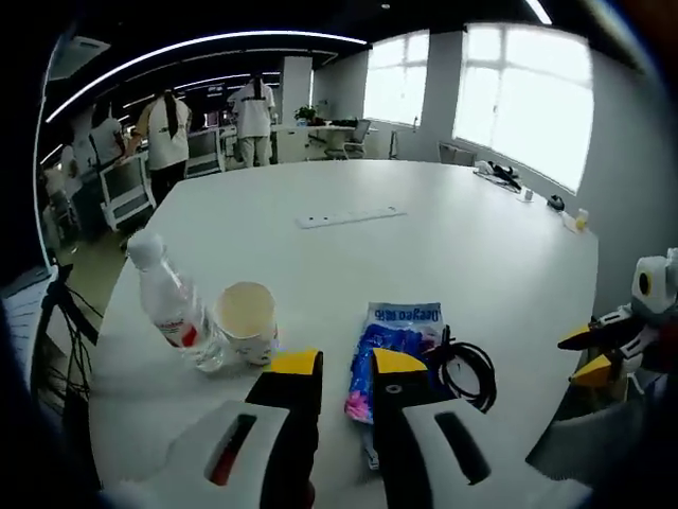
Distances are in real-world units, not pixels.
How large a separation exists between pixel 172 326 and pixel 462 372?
1.055ft

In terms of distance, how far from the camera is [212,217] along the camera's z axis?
496 millimetres

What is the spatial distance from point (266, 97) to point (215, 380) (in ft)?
8.95

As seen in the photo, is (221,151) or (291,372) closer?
(291,372)

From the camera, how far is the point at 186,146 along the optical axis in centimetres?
142.7

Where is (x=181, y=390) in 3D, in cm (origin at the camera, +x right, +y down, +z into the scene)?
(-19.2, 16.1, 17.0)

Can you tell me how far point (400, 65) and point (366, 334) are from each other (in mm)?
4282

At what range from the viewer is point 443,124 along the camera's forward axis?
8.181 feet

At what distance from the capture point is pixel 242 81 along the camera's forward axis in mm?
3976

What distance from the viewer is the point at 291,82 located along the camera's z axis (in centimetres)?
427.5

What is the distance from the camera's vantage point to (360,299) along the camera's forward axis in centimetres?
32.5

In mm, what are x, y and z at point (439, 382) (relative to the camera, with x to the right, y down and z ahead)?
(102, 141, 199)

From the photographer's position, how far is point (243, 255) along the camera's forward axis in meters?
0.39

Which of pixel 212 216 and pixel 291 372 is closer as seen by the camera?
pixel 291 372

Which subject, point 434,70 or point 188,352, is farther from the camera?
point 434,70

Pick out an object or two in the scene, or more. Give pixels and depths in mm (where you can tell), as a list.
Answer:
- round white table (466, 244): 481 mm
- black cable coil (463, 366)
- white power strip (350, 216): 539 mm
- paper cup (247, 321): 217 mm
- blue packet (394, 345): 243 mm
- clear plastic bottle (170, 308)

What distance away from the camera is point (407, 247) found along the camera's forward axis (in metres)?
0.45

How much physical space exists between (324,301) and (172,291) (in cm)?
21.2
